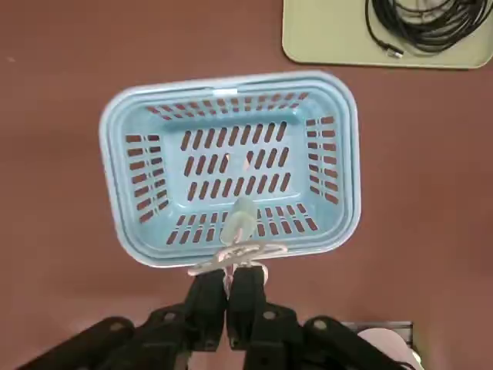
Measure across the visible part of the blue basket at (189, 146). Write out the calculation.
Actual span ≈ 32.2 cm
Edge pixels: (107, 181), (358, 157)
Apparent span = √((358 - 107)² + (181 - 157)²) = 252 px
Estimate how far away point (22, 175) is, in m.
0.549
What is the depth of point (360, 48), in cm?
52.5
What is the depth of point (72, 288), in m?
0.589
